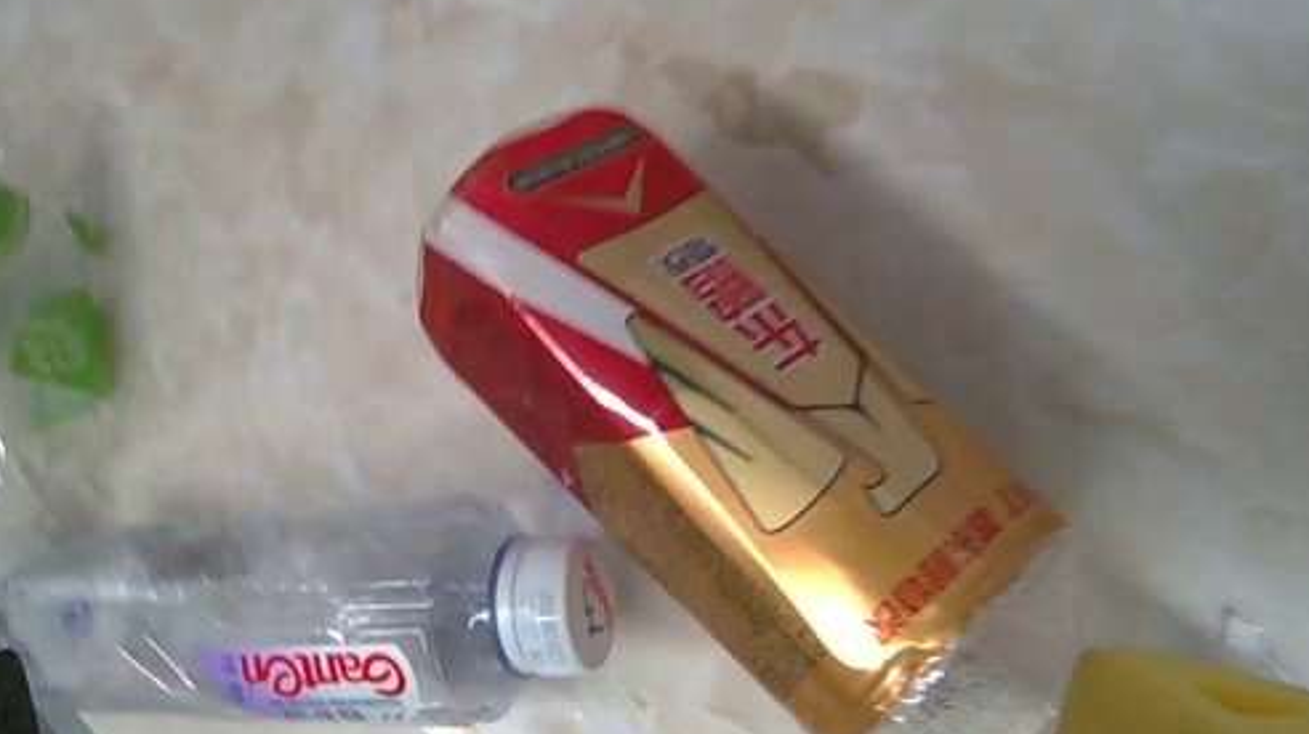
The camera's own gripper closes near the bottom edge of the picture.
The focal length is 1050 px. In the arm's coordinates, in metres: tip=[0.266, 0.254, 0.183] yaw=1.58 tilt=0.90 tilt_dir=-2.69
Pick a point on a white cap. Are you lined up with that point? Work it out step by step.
White cap: at (536, 607)
Spot straight below the gripper: (833, 686)
Gap right in the picture ≈ -0.069 m
Gap up in the picture ≈ 0.017 m
Picture right, in the arm's axes = (cos(yaw), sin(yaw)) = (cos(1.58), sin(1.58)) = (-0.009, 1.000)
Picture up, in the arm's axes = (-sin(yaw), cos(yaw)) = (-1.000, -0.009)
Move = gap right * picture right + gap up * picture up = -0.069 * (-0.009, 1.000) + 0.017 * (-1.000, -0.009) = (-0.016, -0.069) m
Goal = tip + move = (0.266, 0.254) + (-0.016, -0.069) = (0.250, 0.185) m
Length of the move = sqrt((-0.016)^2 + (-0.069)^2) = 0.071 m
Lined up (within 0.02 m)? 0.071 >= 0.02, so no
